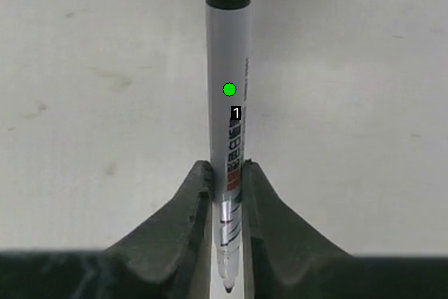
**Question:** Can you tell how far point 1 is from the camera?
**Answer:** 12.0cm

